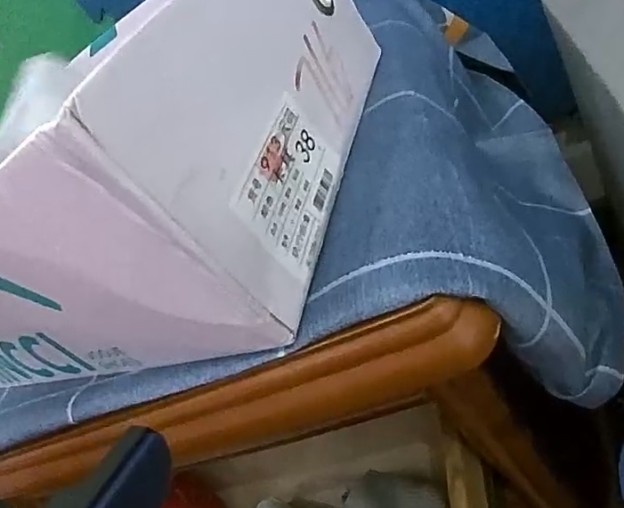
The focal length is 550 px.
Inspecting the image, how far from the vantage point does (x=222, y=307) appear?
0.609ft

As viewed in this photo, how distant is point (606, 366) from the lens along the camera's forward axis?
0.245m

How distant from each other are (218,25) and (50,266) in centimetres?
11.2

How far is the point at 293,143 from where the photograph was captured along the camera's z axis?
225 mm

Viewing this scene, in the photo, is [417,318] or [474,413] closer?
[417,318]

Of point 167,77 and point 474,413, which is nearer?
point 167,77

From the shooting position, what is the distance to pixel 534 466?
306mm

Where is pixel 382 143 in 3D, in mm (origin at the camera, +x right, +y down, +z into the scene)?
(33, -52, 254)

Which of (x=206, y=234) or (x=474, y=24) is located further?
(x=474, y=24)

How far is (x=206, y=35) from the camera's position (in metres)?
0.195

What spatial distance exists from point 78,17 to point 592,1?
51.9cm

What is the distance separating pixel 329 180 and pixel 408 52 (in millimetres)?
142

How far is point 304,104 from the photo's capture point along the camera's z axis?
0.239 meters

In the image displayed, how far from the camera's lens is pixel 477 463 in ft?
0.976

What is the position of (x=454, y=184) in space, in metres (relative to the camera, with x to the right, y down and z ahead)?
(0.058, -0.029, 0.216)

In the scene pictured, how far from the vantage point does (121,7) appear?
527 millimetres

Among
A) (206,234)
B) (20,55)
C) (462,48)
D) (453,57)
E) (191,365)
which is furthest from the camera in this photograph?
(20,55)

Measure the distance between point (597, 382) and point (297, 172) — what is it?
179 millimetres

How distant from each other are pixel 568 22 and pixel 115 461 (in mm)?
348

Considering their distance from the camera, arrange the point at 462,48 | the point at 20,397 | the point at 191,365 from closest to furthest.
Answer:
the point at 191,365, the point at 20,397, the point at 462,48

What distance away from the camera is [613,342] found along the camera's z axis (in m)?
0.252

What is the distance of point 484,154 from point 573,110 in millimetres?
316

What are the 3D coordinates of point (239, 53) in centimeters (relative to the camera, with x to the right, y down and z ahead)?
(-3.1, -8.0, 20.9)
